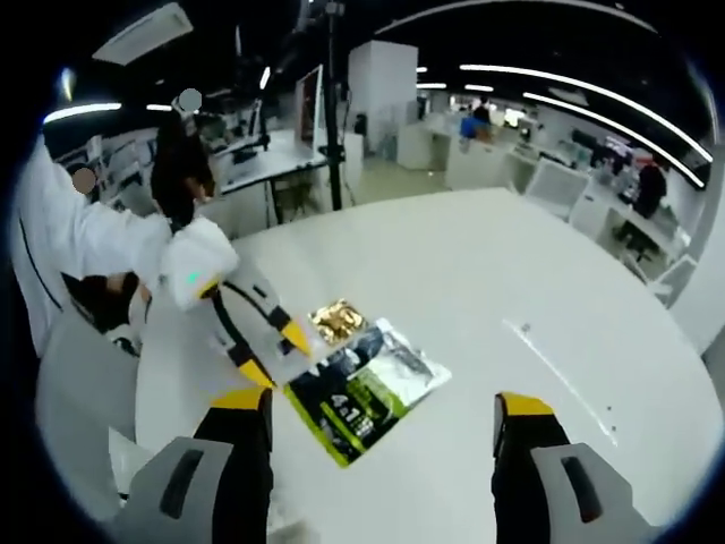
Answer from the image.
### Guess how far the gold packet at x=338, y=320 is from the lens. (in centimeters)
32.1cm.

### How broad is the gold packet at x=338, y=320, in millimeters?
59mm.

